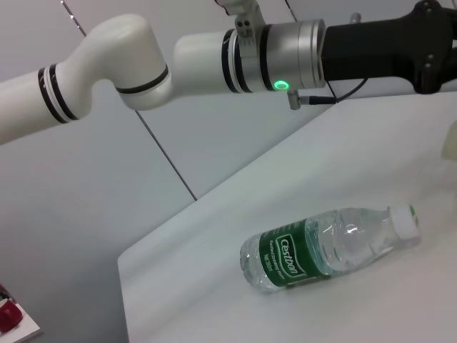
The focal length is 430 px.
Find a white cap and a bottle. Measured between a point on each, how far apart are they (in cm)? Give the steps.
White cap: pixel (403, 217), depth ≈ 38.4 cm
Bottle: pixel (333, 243), depth ≈ 40.6 cm
Offset across the image ≈ 6.2 cm
Depth offset = 40.6 − 38.4 = 2.2 cm
Total distance = √(offset across the image² + depth offset²) = √(6.2² + 2.2²) = 6.6 cm
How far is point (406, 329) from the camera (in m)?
0.33
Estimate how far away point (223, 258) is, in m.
0.61
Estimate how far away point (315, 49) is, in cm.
38.1
